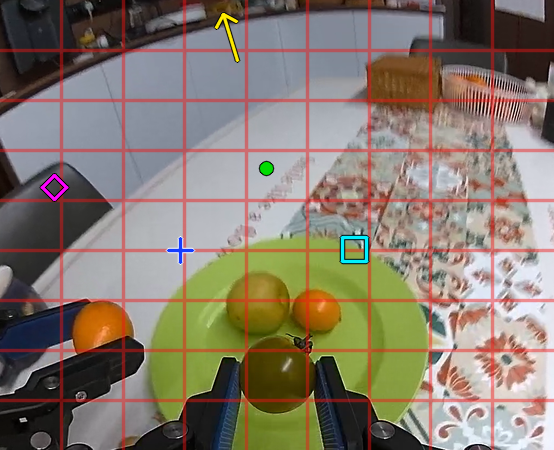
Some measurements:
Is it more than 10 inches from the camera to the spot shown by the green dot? yes
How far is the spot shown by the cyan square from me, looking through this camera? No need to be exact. Depth: 12 inches.
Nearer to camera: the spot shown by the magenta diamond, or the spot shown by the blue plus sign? Pretty sure it's the spot shown by the blue plus sign.
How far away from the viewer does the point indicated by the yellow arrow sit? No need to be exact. 64 inches.
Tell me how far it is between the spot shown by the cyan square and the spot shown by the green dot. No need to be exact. About 10 inches.
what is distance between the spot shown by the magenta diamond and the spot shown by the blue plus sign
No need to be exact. I'd say 11 inches.
